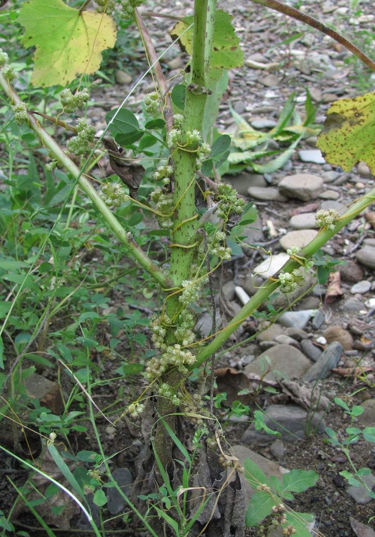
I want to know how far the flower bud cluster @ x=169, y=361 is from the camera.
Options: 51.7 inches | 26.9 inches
26.9 inches
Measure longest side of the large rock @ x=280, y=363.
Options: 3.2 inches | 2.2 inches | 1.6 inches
3.2 inches
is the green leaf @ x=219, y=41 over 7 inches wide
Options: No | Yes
No
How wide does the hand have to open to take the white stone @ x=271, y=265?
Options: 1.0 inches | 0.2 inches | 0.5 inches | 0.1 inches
1.0 inches
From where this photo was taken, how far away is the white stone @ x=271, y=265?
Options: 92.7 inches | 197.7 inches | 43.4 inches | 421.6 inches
43.4 inches
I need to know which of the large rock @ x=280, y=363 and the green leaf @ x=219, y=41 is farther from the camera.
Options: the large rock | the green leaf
the large rock
